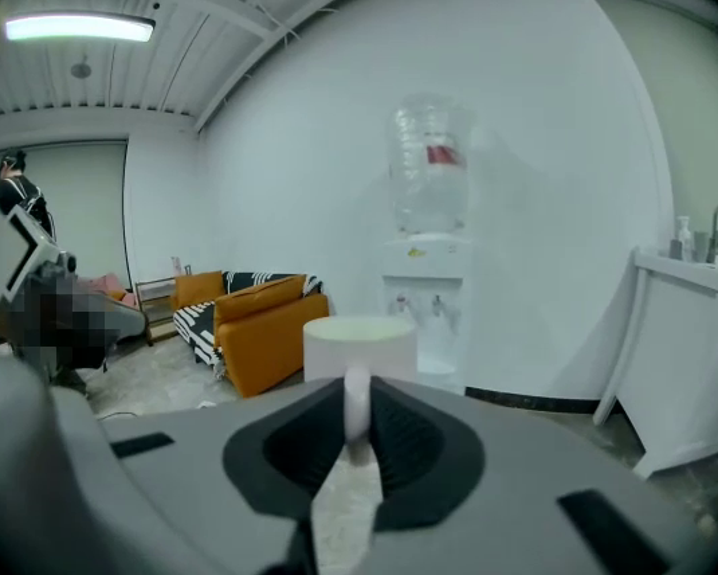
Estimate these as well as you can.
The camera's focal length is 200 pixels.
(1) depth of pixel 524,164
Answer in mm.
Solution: 590
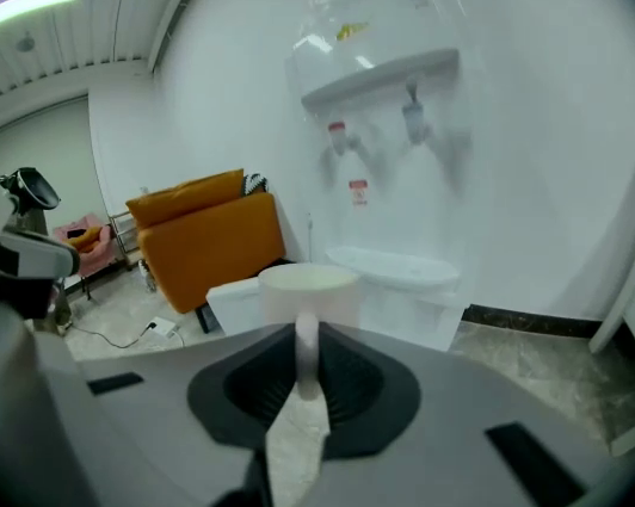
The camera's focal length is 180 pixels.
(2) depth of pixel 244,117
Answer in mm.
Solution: 801
